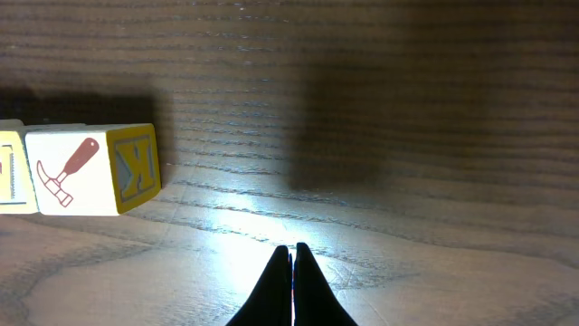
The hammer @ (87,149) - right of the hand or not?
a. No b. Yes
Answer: a
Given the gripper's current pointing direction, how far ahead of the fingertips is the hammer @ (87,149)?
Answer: 0.017 metres
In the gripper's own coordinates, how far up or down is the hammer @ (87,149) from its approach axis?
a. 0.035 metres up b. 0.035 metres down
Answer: a
